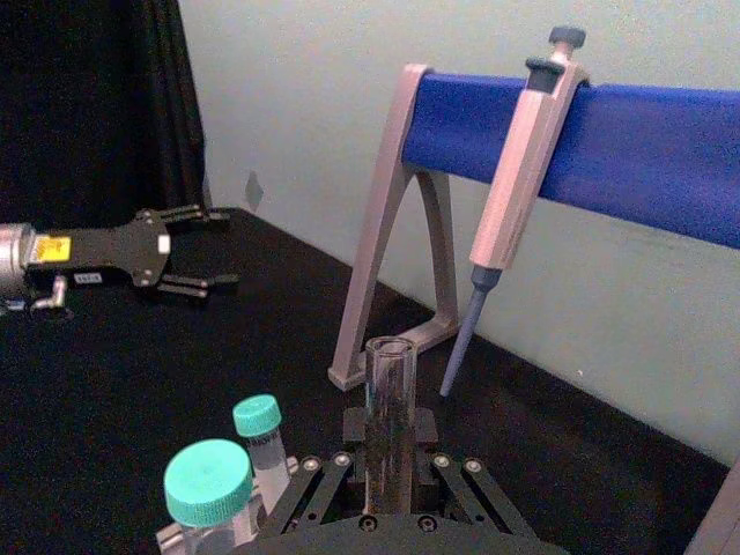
How far back from the lens is the spot at pixel column 20, row 45? (in centimetres) -> 73.5 centimetres
How far off is the spot at pixel column 372, row 380 from whoever took this picture? (in centimetres) -> 14.0 centimetres
Of the spot at pixel column 204, row 106 and the spot at pixel column 596, row 397, which sits deeper in the scene? -> the spot at pixel column 204, row 106
Tell me the distance between the spot at pixel column 372, row 380 and the spot at pixel column 700, row 251. (in centimetres) -> 31.0 centimetres
